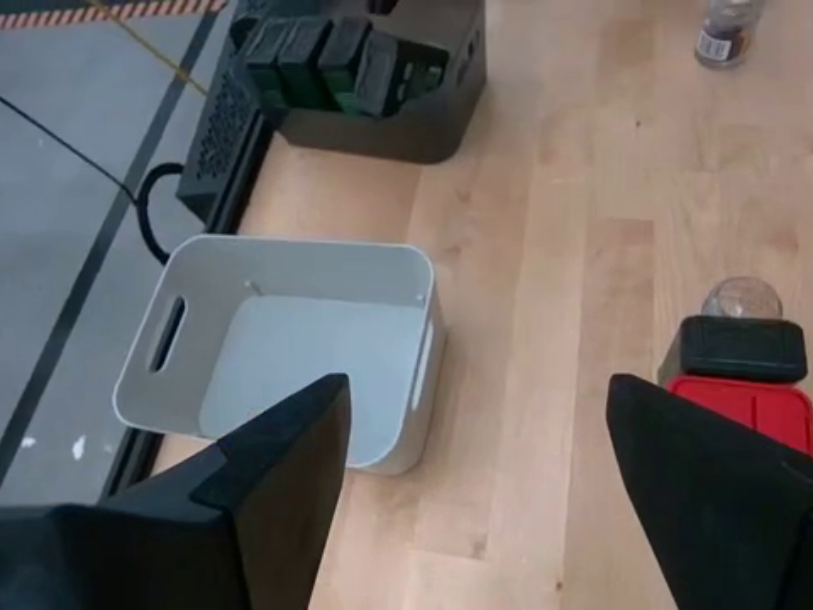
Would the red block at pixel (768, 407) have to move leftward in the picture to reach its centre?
yes

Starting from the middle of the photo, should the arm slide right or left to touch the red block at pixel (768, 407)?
right

